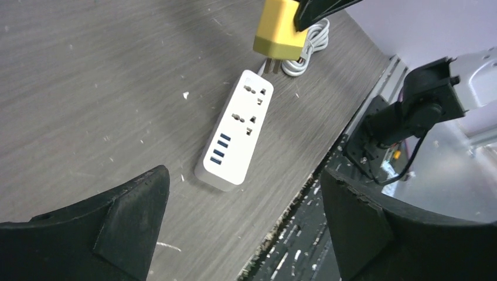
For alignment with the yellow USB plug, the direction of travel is right.
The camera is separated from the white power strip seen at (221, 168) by 10.4 in.
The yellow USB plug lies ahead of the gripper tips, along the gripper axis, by 4.2 in.
